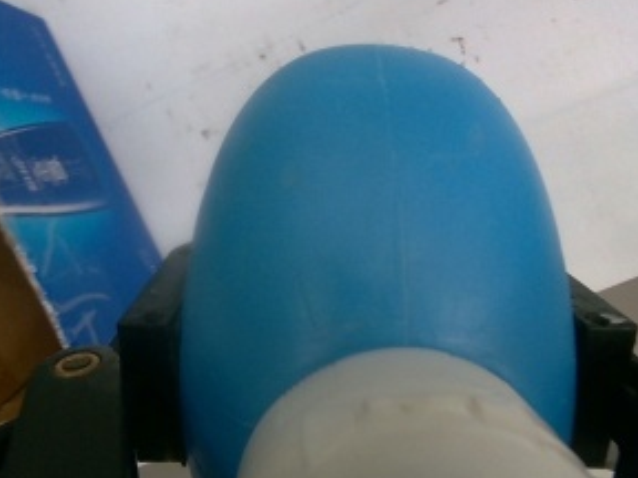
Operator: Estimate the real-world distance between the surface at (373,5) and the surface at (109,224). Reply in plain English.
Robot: That's roughly 25.9 centimetres.
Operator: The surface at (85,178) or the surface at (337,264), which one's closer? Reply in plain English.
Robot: The surface at (337,264) is nearer the lens.
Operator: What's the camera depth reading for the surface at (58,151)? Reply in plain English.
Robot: Looks like 31.0 centimetres.
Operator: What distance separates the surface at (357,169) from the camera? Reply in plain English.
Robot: Approximately 7.0 centimetres.
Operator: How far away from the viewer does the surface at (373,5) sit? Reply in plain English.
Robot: It's about 37.0 centimetres away.
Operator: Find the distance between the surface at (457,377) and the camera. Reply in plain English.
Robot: The surface at (457,377) sits about 6.0 centimetres away.
